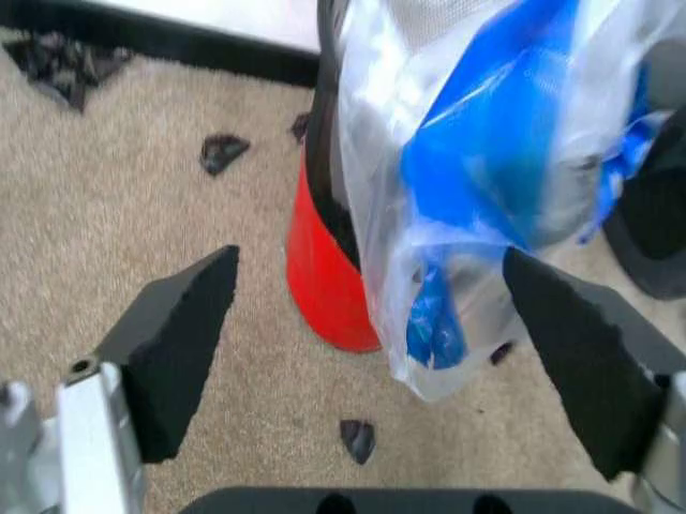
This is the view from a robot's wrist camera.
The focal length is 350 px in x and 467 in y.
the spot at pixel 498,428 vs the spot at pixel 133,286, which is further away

the spot at pixel 498,428

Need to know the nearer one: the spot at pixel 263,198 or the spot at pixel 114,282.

the spot at pixel 114,282

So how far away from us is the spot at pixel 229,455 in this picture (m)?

0.346 meters, roughly.

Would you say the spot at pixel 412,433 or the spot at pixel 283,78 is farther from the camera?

It would be the spot at pixel 283,78.

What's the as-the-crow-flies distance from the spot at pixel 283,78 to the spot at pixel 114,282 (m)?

roughly 0.330 meters

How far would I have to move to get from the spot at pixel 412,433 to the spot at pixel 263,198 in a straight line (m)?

That's roughly 0.295 meters.

